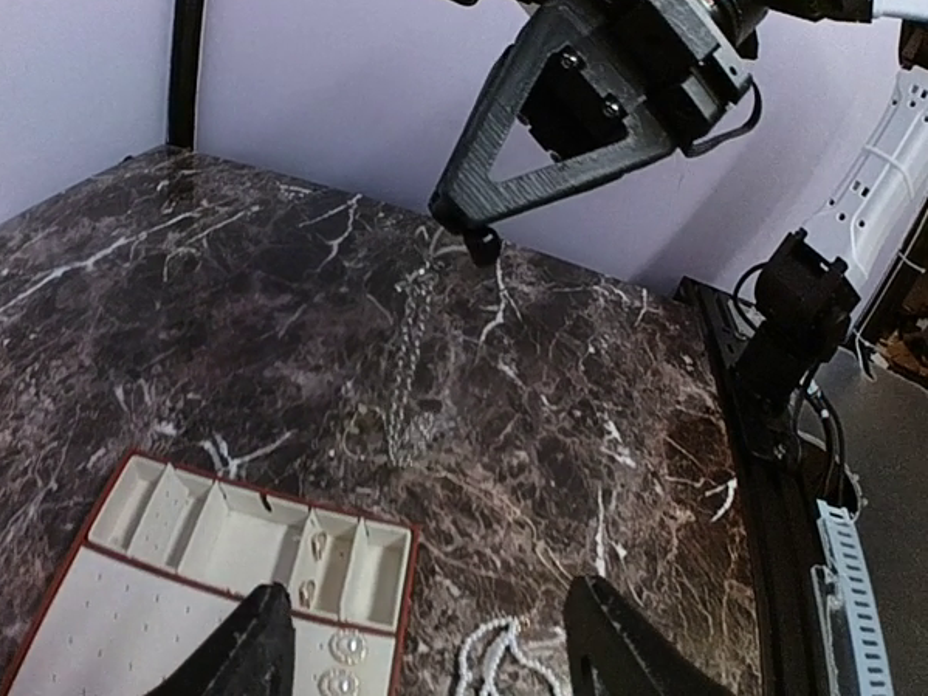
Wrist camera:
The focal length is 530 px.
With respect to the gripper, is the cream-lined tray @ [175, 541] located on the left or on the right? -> left
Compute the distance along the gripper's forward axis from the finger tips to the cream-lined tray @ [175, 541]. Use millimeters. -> 91 millimeters
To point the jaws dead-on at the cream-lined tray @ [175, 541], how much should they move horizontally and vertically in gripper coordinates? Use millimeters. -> 114 millimeters to the left; 89 millimeters down
